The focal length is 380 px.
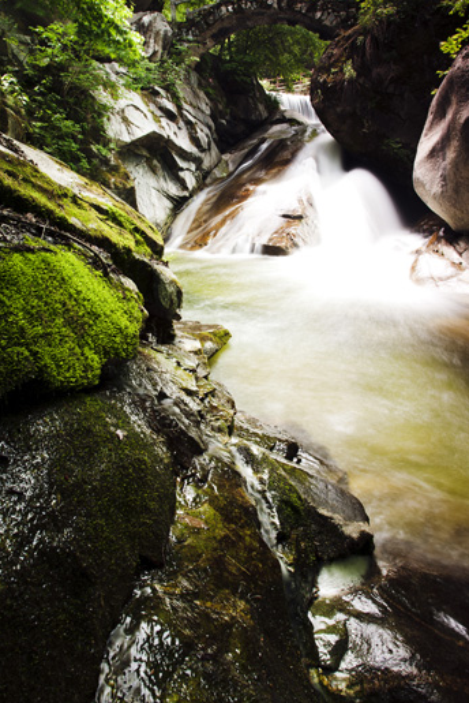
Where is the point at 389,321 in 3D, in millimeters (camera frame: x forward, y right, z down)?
(6719, 2694, -590)

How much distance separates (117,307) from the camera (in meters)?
2.31

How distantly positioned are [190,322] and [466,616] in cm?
443

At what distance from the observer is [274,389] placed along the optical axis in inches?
175

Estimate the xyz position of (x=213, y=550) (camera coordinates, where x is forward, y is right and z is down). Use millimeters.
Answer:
(1717, -97, 830)

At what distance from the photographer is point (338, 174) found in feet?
45.6

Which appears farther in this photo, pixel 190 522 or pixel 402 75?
pixel 402 75

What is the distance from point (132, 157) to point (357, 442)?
11074mm

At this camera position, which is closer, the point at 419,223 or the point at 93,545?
the point at 93,545

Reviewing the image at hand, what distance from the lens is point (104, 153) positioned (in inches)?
310

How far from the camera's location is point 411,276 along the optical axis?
31.4 ft

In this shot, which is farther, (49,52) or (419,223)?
(419,223)

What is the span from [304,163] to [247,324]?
35.1 feet

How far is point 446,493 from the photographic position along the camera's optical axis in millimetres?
3154

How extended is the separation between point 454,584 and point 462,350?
13.8 ft

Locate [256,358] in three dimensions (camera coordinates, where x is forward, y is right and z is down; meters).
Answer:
(5.14, 0.29, 0.04)

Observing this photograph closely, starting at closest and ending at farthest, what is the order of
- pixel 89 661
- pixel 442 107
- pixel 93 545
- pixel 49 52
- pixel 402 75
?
pixel 89 661, pixel 93 545, pixel 49 52, pixel 442 107, pixel 402 75

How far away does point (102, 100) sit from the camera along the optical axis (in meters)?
8.30

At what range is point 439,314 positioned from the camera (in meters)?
7.17

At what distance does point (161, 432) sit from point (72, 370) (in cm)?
60

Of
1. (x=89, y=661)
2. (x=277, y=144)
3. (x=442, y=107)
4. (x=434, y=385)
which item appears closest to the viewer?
(x=89, y=661)

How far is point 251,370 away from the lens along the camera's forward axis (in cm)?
482

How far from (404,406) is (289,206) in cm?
885
